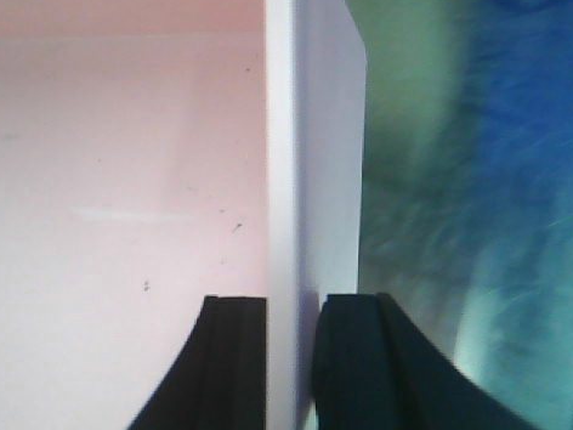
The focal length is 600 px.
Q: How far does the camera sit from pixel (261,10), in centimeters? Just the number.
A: 18.7
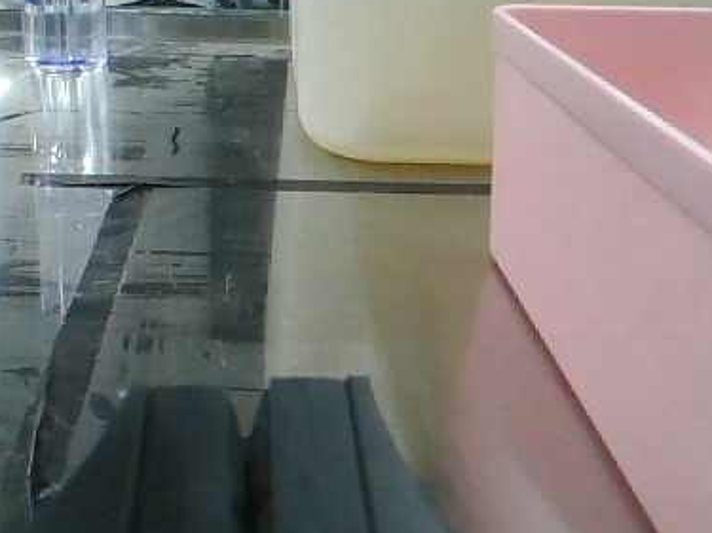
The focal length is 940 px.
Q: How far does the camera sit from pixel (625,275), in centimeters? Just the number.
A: 25.1
